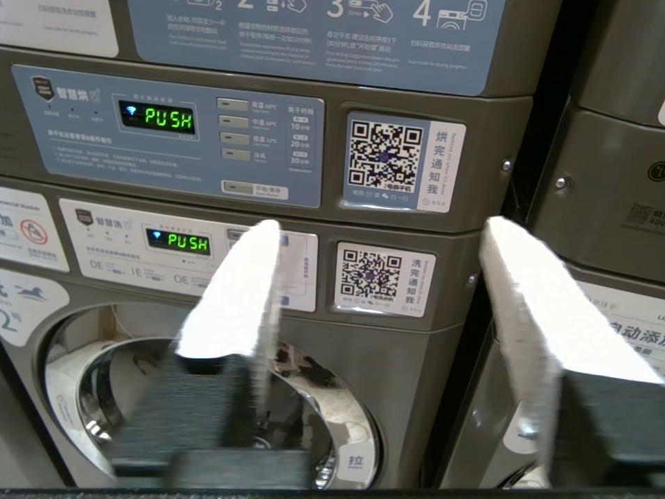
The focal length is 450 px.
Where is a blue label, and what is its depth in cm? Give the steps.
Pixel: (395, 44)
Opposite edges: (137, 47), (494, 47)
Apparent span = 494 − 137 = 357 px
Actual span ≈ 28.2 cm
Distance from the camera = focal length × actual span / apparent span = 450 × 28.2 / 357 = 35.5 cm
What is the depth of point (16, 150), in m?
0.444
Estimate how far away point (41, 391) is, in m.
0.714
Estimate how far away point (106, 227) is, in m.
0.482
